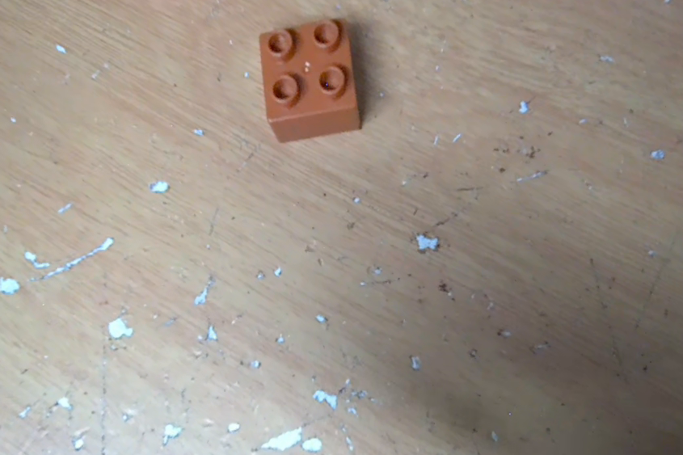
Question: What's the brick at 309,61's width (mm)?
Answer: 31

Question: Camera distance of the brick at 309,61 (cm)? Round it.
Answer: 19

